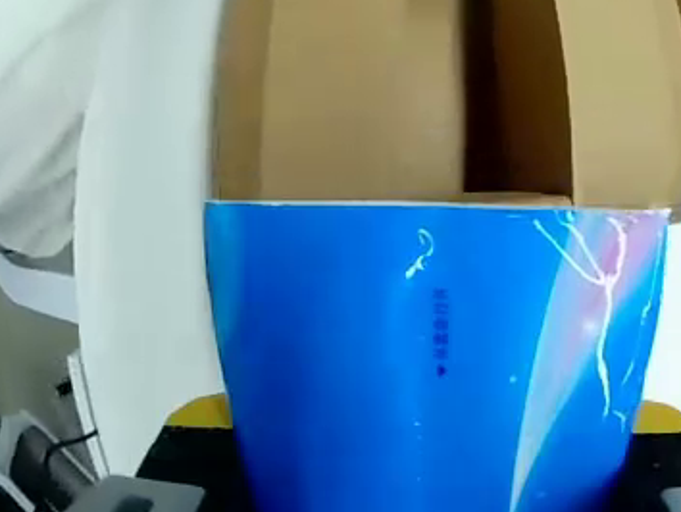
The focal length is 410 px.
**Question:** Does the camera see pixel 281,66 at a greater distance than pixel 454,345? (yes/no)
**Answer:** yes

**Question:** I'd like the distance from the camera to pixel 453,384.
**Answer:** 2.5 inches

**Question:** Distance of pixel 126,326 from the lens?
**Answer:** 10.1 inches

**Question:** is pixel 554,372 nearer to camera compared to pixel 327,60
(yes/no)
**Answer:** yes

